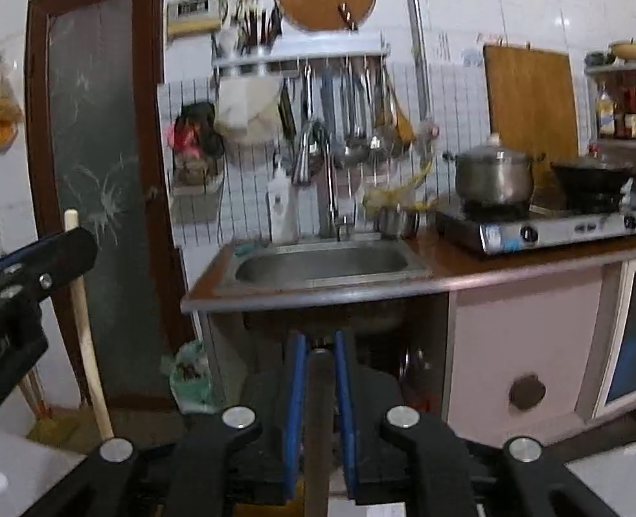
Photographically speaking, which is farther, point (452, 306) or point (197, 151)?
point (197, 151)

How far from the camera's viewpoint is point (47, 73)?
1.204 meters

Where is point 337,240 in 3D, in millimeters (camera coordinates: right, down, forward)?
(64, -60, 1297)

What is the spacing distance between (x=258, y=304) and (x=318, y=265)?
0.872 feet

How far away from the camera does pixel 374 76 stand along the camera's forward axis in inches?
48.73

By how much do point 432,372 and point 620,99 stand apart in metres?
1.374

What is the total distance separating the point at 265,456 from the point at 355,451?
18mm

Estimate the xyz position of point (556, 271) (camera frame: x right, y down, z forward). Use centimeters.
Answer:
(59.9, 4.1, 88.0)

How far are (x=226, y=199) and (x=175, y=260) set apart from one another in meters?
0.305

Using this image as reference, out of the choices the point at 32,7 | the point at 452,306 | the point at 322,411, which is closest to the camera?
the point at 322,411

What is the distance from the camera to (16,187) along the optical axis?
1297mm

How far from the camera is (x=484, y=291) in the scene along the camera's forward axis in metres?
0.924

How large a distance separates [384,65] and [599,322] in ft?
3.622

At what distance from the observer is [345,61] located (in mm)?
1215

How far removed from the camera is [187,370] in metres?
1.266

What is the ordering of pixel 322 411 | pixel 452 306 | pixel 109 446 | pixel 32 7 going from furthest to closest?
pixel 32 7 → pixel 452 306 → pixel 322 411 → pixel 109 446

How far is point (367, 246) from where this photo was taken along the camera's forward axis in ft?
3.973

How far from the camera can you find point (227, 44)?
1.171 meters

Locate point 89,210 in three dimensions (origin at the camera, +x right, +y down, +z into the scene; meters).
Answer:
(-0.888, -0.177, 1.366)

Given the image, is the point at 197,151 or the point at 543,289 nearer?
the point at 543,289

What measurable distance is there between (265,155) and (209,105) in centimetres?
25.6

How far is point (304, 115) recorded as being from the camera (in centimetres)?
124.7

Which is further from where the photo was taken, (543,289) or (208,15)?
(208,15)
